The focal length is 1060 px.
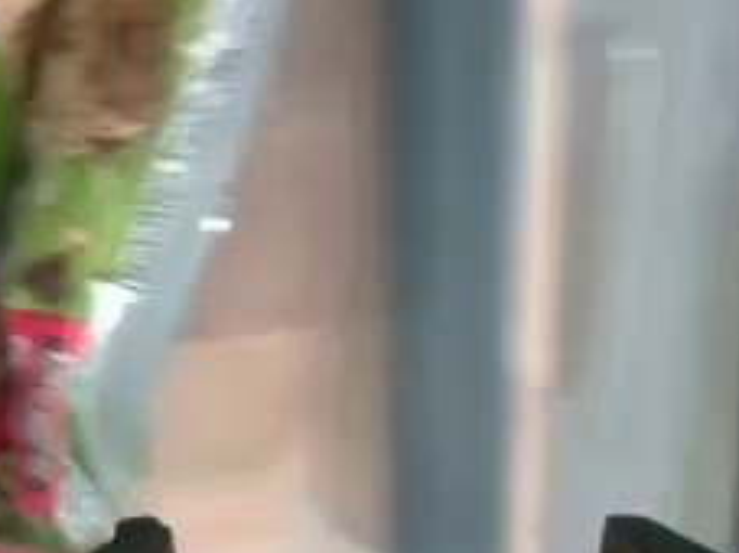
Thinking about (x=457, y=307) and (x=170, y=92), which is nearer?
(x=170, y=92)

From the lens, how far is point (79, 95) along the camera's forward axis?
151 mm

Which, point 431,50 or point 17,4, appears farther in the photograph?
point 431,50

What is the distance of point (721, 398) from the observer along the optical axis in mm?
271

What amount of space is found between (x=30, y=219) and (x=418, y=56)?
8.6 centimetres

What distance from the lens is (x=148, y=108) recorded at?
0.15 metres

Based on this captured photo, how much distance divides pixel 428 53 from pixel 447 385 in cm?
6.7

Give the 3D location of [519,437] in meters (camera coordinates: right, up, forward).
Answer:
(0.031, -0.033, 0.218)

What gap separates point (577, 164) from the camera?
0.751 feet

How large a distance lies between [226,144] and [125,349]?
35 millimetres

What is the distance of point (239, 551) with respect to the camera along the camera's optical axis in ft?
0.68

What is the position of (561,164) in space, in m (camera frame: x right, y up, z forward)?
(0.039, 0.023, 0.225)

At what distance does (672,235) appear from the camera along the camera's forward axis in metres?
0.25

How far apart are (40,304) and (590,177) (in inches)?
4.95

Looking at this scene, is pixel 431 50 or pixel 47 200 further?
pixel 431 50

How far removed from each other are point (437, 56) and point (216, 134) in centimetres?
6.2

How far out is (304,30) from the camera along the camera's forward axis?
0.19 metres

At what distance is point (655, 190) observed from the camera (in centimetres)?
24.3

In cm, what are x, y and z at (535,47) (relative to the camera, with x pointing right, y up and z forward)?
(3.2, 4.4, 21.3)

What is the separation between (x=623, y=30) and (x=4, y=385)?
0.15 metres

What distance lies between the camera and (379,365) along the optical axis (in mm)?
216
